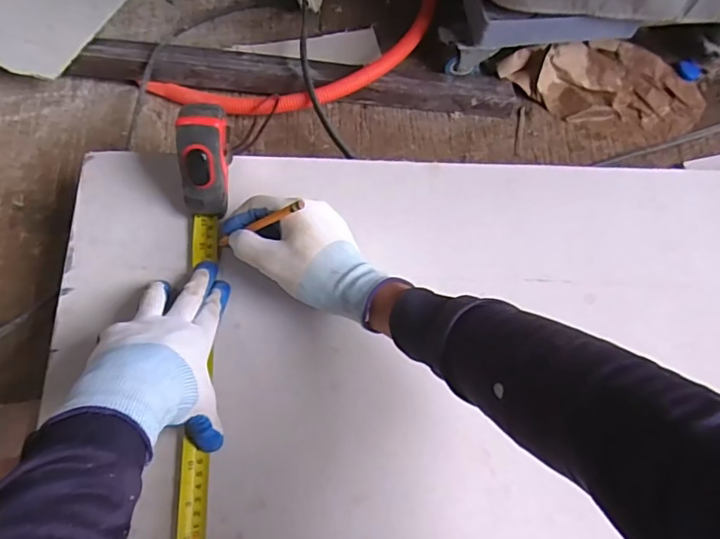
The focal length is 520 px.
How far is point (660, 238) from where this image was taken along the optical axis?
54.5 cm

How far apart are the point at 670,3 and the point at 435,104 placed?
28.8 centimetres

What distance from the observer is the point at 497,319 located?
347 mm

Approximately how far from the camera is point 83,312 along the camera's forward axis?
48.1 cm

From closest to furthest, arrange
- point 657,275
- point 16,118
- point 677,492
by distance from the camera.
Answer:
point 677,492, point 657,275, point 16,118

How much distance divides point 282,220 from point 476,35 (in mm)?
386

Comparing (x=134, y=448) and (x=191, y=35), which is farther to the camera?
(x=191, y=35)

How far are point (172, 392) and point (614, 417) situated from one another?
25.9cm

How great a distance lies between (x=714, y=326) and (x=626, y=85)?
378mm

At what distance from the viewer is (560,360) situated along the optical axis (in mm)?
308

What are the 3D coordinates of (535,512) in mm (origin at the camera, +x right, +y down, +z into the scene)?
(145, 201, 434)

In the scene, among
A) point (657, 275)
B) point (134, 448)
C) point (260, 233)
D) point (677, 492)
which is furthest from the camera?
point (657, 275)

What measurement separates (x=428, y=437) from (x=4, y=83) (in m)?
0.677

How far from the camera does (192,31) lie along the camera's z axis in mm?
730

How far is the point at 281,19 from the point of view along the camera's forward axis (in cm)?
74.7

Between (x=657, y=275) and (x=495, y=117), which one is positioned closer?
(x=657, y=275)

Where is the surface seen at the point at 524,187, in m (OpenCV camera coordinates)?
(0.174, -0.087, 0.558)

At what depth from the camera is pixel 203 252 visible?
506 mm

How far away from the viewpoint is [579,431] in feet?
0.949

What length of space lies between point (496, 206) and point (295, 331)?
25.3 cm

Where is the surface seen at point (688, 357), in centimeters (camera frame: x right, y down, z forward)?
(32.5, 8.8, 52.7)

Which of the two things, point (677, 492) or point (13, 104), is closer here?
point (677, 492)

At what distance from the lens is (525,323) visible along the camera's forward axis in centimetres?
33.6
